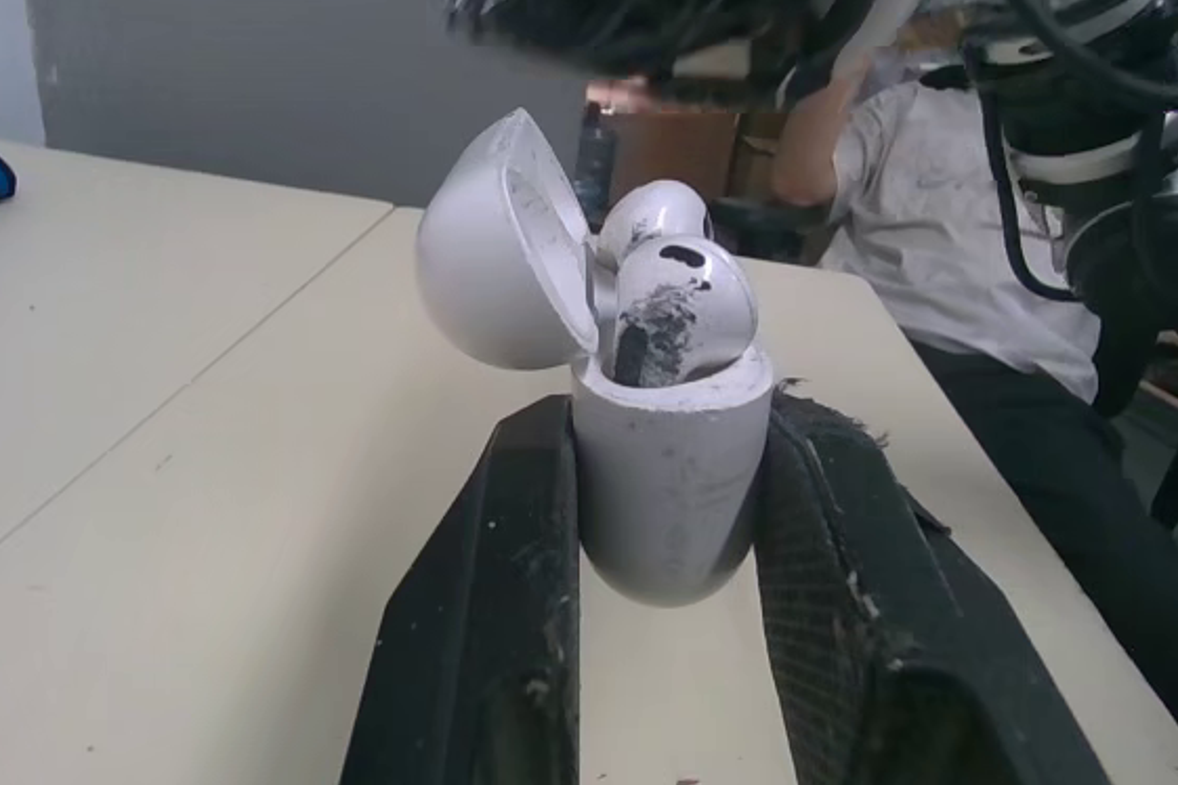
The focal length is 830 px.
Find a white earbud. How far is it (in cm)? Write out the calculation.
Position in the image: (685, 296)
Endpoints: (680, 382), (692, 237)
Apparent size = sqrt((692 - 680)**2 + (382 - 237)**2) = 145 px
Physical size ~ 1.5 cm
Depth = focal length * physical size / apparent size = 830 * 1.5 / 145 = 8.6 cm
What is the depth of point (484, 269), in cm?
7.9
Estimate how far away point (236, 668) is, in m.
0.226
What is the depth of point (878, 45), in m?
0.187
